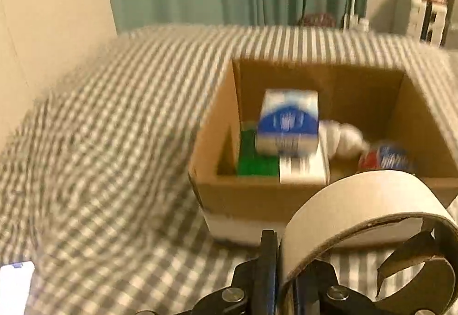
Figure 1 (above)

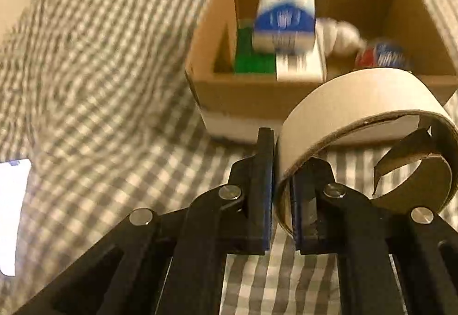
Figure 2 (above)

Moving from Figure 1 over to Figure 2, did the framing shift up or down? down
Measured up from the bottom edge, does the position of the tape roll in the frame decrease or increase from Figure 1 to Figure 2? increase
